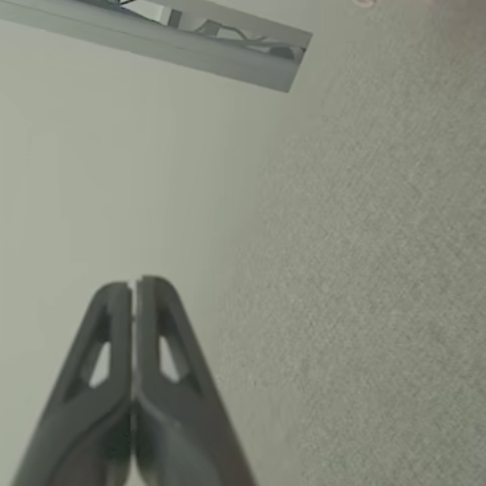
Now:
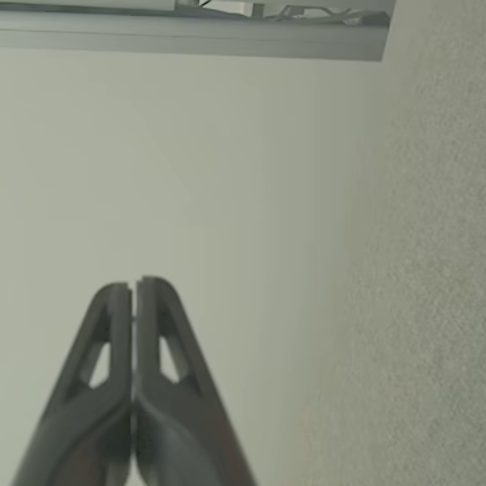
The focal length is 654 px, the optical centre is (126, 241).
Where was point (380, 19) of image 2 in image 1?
[288, 52]
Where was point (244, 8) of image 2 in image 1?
[163, 15]
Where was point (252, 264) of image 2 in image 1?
[133, 265]
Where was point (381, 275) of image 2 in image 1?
[262, 285]
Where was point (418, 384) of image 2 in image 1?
[282, 390]
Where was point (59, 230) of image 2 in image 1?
out of view
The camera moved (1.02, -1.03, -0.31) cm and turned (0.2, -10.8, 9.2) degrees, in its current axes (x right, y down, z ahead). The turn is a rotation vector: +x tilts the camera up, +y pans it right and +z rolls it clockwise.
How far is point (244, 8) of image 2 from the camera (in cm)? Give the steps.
In image 1: (163, 15)
Lens distortion: small
With the camera's turn undone = (163, 15) rotated by (-0.2, 10.8, -9.2) degrees = (251, -1)
Disparity in y = -1 - 8 = -9 px, too small to triangulate
Estimated depth: about 69.3 cm
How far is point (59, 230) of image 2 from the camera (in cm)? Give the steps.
In image 1: out of view, so can't triangulate
Estimated depth: about 82.5 cm
